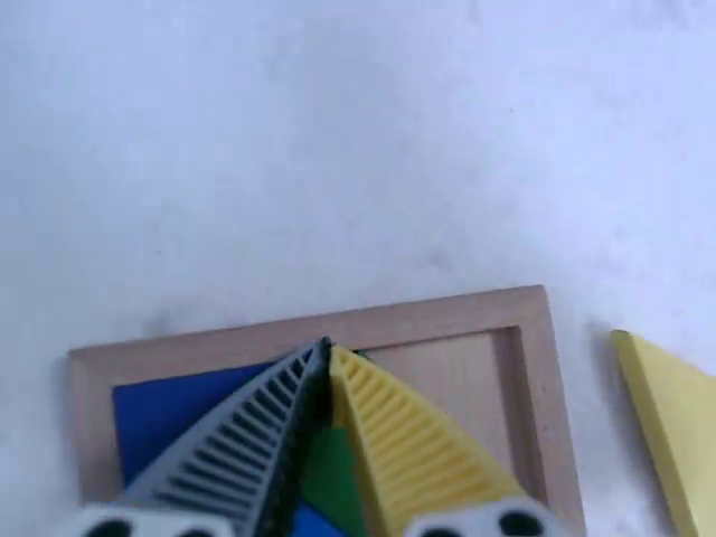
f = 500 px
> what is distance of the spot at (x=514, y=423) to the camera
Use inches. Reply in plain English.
The spot at (x=514, y=423) appears at a camera distance of 5.5 inches.
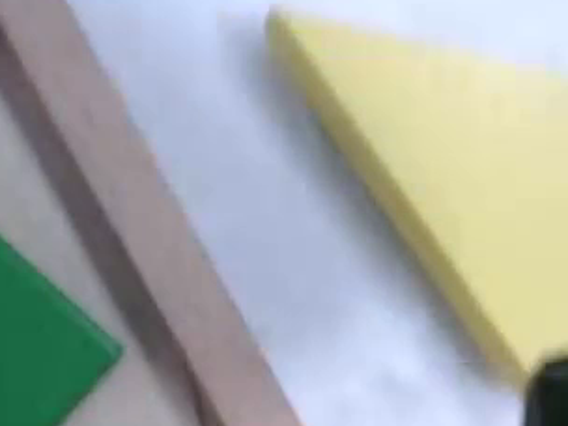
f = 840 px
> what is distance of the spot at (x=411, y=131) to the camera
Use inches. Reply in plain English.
The spot at (x=411, y=131) appears at a camera distance of 5.1 inches.
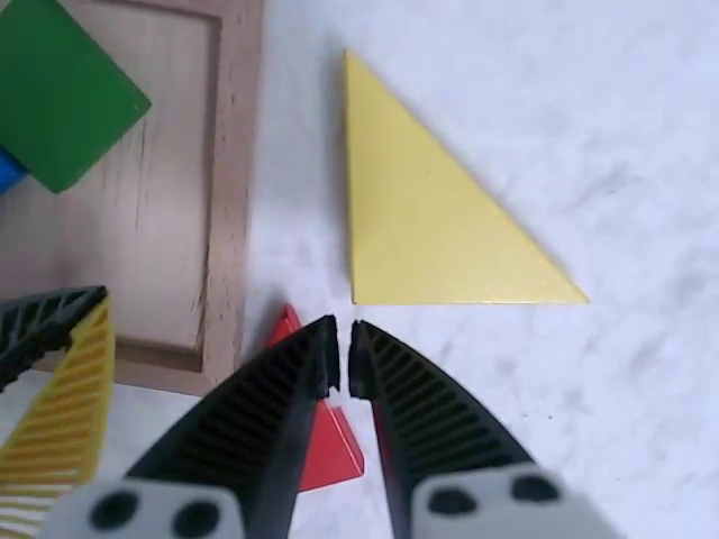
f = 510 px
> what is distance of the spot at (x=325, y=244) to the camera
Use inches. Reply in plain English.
The spot at (x=325, y=244) appears at a camera distance of 6.0 inches.
